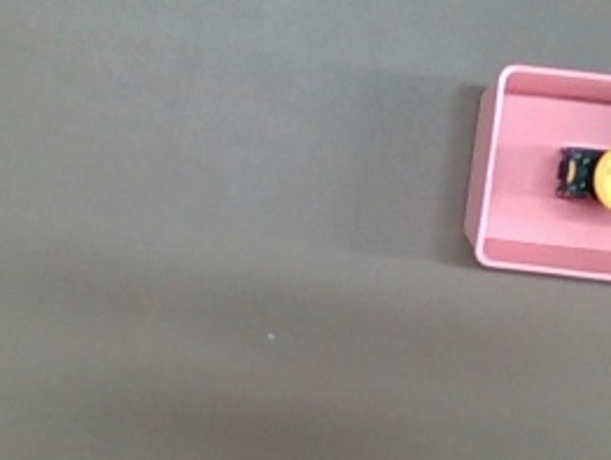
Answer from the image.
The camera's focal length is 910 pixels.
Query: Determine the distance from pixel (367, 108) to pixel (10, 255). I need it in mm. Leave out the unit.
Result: 240
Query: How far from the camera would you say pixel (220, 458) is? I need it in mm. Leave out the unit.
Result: 575
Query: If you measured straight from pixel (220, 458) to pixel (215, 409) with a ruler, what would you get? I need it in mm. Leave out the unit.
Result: 33
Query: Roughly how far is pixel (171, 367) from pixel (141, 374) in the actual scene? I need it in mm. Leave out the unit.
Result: 20
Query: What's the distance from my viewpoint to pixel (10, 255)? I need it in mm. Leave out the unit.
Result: 556
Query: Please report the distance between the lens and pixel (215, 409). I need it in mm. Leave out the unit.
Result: 572
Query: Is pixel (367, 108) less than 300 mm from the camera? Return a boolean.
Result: False
